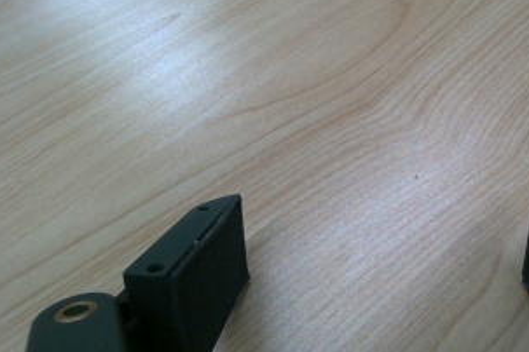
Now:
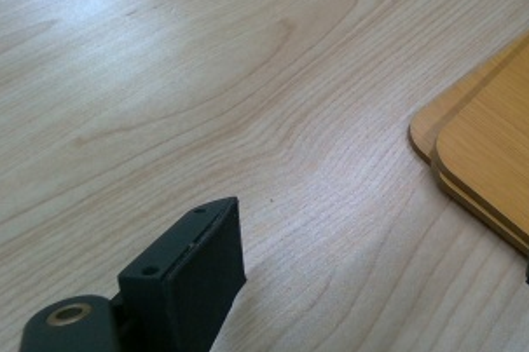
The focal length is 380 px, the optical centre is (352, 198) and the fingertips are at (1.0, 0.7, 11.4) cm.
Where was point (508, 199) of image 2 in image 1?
out of view
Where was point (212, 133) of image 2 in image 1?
[342, 109]
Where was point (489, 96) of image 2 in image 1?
out of view
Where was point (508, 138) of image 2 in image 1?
out of view
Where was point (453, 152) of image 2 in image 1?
out of view
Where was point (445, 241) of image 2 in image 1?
out of view
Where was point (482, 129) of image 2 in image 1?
out of view
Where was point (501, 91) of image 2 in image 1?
out of view
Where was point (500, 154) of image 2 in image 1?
out of view
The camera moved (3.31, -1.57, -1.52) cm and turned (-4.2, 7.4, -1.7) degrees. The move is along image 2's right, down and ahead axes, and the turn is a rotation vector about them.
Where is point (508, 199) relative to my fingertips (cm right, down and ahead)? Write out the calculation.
In image 1: out of view, so can't triangulate
Depth by eye ~ 13.6 cm
Right of the camera = (x - centre x) * depth / focal length = (508 - 352) * 13.6 / 380 = 5.6 cm
Down from the camera = (y - centre y) * depth / focal length = (199 - 198) * 13.6 / 380 = 0.0 cm
From the fingertips = (right, down, depth) - fingertips = (5.6, 0.0, 13.6) - (1.0, 0.7, 11.4) = (4.6, -0.7, 2.2) cm
Would the fingertips close on that exact spot? no
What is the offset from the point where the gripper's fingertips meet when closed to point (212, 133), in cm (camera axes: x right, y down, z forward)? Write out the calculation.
In image 1: (342, 109)
Lens distortion: small
Corrected for the turn = (342, 109) rotated by (4.2, -7.4, 1.7) degrees = (295, 77)
Parallax in x = 295 - 212 = 83 px
Pixels from centre = 295 - 352 = -57 px
Depth = (focal length * move right - pixels from centre * move ahead) / parallax = (380 * 3.31 - (-57) * (-1.52)) / 83 = (1257.8 - 86.64) / 83 = 1171.16 / 83 = 14.1 cm
Right of the camera = (x - centre x) * depth / focal length = (212 - 352) * 14.1 / 380 = -5.2 cm
Down from the camera = (y - centre y) * depth / focal length = (133 - 198) * 14.1 / 380 = -2.4 cm
From the fingertips = (right, down, depth) - fingertips = (-5.2, -2.4, 14.1) - (1.0, 0.7, 11.4) = (-6.2, -3.1, 2.7) cm
Would the fingertips close on that exact spot? no
